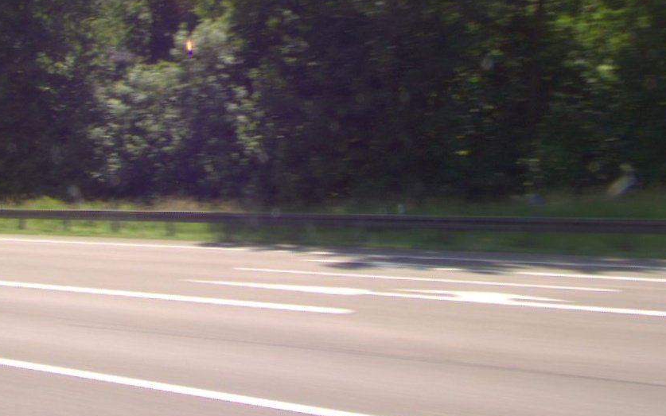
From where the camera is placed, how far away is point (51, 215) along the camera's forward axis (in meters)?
23.9

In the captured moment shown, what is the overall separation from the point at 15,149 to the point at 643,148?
30.0m

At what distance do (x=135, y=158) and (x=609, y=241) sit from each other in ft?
73.9

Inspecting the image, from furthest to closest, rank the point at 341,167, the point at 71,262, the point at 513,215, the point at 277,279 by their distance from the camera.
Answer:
the point at 341,167 > the point at 513,215 > the point at 71,262 > the point at 277,279

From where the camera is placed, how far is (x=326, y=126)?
30663 millimetres

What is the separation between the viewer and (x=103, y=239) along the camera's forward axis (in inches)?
847

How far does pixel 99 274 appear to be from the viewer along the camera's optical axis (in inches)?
507

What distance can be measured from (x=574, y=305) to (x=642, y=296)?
1.43 m

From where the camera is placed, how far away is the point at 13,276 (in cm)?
1238

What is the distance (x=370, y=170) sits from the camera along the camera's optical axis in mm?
31103

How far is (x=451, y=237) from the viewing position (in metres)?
19.8

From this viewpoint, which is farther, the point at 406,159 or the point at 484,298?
the point at 406,159

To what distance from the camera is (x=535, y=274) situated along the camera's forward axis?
14.0 meters

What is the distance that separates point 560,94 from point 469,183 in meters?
10.4

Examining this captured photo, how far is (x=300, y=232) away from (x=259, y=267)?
10.1 metres

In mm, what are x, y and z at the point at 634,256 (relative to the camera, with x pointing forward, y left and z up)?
(17692, -6140, -946)

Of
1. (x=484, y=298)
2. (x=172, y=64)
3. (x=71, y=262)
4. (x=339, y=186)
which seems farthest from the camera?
(x=172, y=64)

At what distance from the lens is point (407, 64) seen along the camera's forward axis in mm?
30914

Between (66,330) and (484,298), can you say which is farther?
(484,298)

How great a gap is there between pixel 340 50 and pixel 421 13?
337 cm

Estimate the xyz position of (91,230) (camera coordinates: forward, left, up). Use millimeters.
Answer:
(23834, 7615, -694)

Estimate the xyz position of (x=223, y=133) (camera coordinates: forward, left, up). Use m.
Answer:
(33.78, 4.82, 3.14)
